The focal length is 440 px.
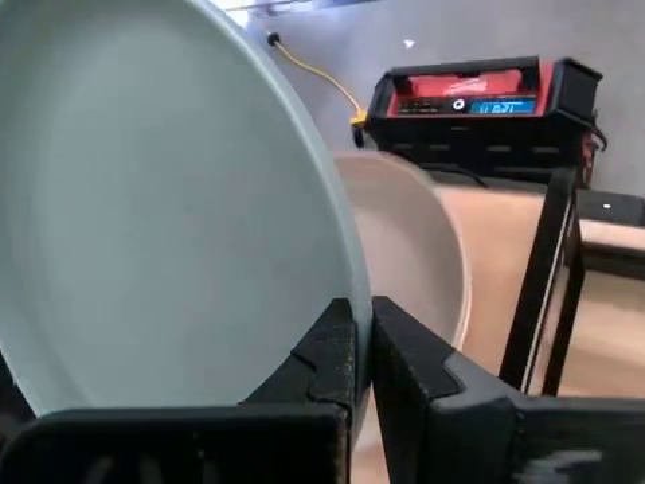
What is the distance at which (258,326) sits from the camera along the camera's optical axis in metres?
0.132

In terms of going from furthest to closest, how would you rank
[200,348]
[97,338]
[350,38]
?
1. [350,38]
2. [97,338]
3. [200,348]

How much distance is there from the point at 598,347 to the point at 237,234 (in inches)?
13.09

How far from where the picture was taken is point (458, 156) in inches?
45.41

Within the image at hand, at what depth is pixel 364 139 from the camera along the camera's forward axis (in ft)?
5.250

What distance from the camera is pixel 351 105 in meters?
1.700

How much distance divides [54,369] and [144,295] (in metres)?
0.057

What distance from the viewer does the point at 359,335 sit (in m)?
0.090

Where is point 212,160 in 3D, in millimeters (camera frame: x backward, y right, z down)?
(-126, -32, -24)

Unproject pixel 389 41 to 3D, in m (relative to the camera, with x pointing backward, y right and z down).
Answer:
(-1.748, 0.267, -0.806)

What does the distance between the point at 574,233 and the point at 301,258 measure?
0.647 feet

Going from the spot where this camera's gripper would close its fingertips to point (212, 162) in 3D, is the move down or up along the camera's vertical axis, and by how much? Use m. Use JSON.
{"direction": "up", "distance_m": 0.042}

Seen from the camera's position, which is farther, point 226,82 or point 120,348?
point 120,348

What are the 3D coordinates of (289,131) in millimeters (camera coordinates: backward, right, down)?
(-106, -8, -27)

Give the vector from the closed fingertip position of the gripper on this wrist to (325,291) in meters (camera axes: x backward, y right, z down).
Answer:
(-0.006, -0.009, -0.006)

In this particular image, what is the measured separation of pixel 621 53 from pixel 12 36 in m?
1.576

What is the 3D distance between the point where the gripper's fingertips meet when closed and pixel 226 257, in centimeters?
4.9

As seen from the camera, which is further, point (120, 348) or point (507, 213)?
point (507, 213)

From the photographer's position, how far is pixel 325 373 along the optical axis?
6.7cm

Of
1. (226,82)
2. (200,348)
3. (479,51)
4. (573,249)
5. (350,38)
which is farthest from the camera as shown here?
(350,38)

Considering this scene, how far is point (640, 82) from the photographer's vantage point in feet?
3.990

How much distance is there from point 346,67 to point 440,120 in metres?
0.881

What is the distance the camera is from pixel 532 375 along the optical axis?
8.56 inches

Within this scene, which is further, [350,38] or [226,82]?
[350,38]

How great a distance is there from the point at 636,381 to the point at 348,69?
5.532ft

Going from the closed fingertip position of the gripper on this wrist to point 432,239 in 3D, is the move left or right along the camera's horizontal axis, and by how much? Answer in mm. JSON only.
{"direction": "right", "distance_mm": 53}

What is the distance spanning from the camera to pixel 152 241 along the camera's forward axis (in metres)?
0.148
